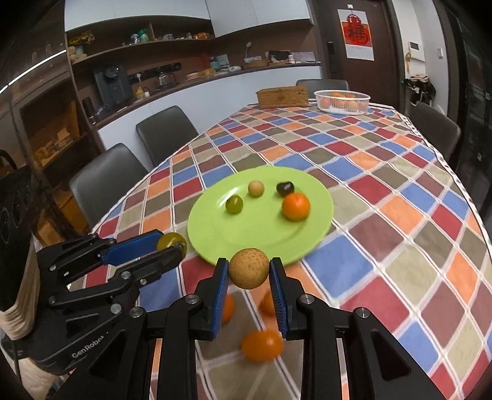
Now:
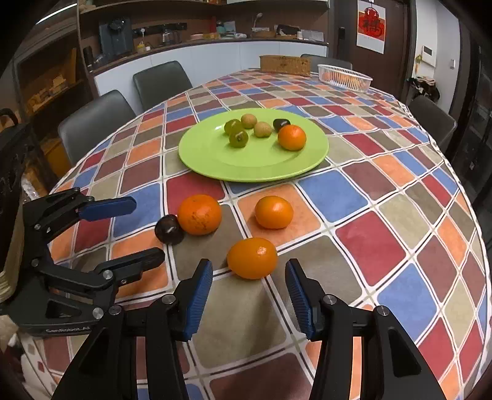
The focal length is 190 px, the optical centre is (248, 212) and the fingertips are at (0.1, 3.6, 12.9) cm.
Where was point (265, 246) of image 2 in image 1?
[272, 338]
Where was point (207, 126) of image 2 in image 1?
[213, 197]
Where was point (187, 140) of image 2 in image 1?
[195, 218]
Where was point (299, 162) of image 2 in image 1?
[305, 236]
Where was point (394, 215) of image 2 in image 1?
[400, 272]
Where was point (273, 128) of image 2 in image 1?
[277, 192]
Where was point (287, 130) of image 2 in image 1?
[291, 200]
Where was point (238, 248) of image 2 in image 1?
[250, 338]
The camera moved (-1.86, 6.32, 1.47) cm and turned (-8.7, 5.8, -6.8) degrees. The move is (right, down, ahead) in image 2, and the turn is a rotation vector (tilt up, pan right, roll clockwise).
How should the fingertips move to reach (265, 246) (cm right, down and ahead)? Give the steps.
Match in image 1: (272, 338)
Lens distortion: too large to triangulate
Estimated depth ≈ 13.8 cm
Right of the camera = (x - centre x) · depth / focal length = (265 - 248) · 13.8 / 190 = 1.2 cm
Down from the camera = (y - centre y) · depth / focal length = (246 - 212) · 13.8 / 190 = 2.5 cm
Offset = (right, down, depth) - fingertips = (1.2, 2.5, 13.8) - (0.1, 3.6, 12.9) = (1.1, -1.1, 0.9) cm
Between the fingers? maybe
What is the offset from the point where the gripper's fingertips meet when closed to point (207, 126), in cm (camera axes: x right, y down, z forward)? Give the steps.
Match in image 1: (213, 197)
Lens distortion: too large to triangulate
Estimated depth ≈ 30.1 cm
Right of the camera ≈ -7.2 cm
Down from the camera ≈ -15.0 cm
Offset = (right, down, depth) - fingertips = (-7.2, -15.0, 30.1) - (0.1, 3.6, 12.9) = (-7.3, -18.6, 17.2) cm
Between the fingers? no
